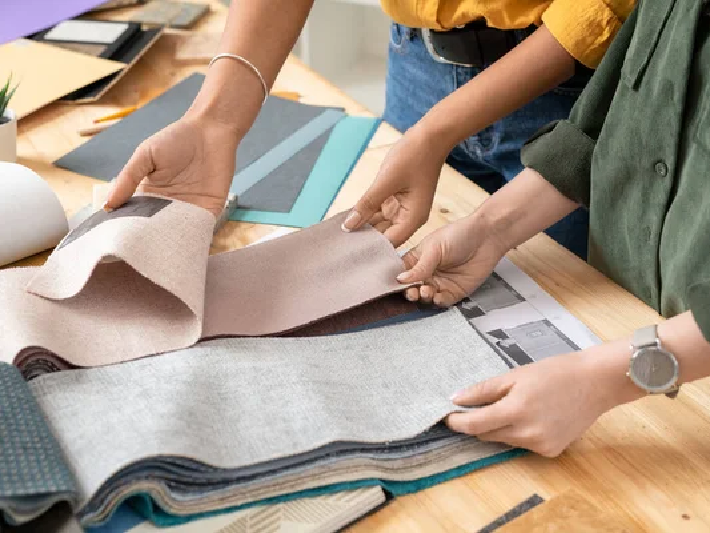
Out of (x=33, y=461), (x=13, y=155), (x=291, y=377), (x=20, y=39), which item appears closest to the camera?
(x=33, y=461)

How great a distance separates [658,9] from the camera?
3.07 ft

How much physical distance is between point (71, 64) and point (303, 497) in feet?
3.64

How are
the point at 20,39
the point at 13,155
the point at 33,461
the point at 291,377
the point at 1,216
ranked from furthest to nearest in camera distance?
the point at 20,39 → the point at 13,155 → the point at 1,216 → the point at 291,377 → the point at 33,461

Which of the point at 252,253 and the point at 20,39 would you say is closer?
the point at 252,253

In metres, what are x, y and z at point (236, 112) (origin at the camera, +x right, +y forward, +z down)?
(-0.17, 1.18, -0.22)

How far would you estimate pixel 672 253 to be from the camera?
0.96 meters

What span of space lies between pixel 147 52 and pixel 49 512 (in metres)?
1.22

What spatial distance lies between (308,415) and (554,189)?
1.65 ft

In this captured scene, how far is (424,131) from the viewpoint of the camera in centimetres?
113

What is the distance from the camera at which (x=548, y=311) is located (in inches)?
39.8

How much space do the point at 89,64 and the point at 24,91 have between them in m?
0.15

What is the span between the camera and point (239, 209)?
3.98 feet

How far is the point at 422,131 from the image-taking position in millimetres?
1134

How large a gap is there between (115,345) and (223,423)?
0.53ft

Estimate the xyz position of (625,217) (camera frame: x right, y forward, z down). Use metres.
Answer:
(0.33, 1.02, -0.06)

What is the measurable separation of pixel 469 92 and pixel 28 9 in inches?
42.9

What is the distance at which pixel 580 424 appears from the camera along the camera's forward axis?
0.79 meters

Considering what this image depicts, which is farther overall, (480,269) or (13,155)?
(13,155)

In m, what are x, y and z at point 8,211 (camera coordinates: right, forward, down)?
(-0.42, 1.03, -0.07)

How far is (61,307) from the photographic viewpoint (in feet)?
2.85

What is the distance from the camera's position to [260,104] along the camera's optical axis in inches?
48.1

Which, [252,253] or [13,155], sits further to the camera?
[13,155]
